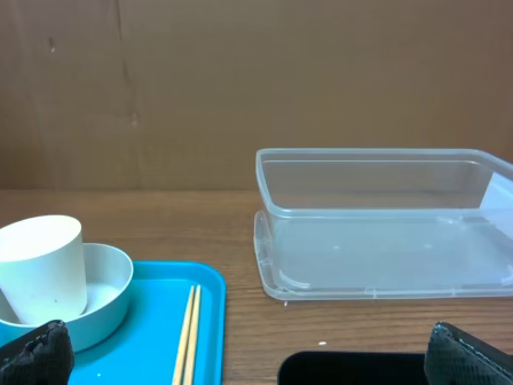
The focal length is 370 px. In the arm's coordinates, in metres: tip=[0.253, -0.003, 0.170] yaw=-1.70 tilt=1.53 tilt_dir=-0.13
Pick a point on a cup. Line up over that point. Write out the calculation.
Cup: at (39, 269)
Going straight down, the gripper lands: below the image
Offset right in the image: about -0.164 m
Offset up in the image: about 0.167 m
Image right, in the arm's axes = (cos(yaw), sin(yaw)) = (cos(-1.70), sin(-1.70)) = (-0.129, -0.992)
Image up, in the arm's axes = (-sin(yaw), cos(yaw)) = (0.992, -0.129)
Move = offset right * image right + offset up * image up = -0.164 * (-0.129, -0.992) + 0.167 * (0.992, -0.129) = (0.187, 0.141) m
Target = tip + move = (0.253, -0.003) + (0.187, 0.141) = (0.440, 0.138) m
Distance to move = sqrt(0.187^2 + 0.141^2) = 0.234 m
Already lined up (within 0.02 m)? 0.234 >= 0.02, so no
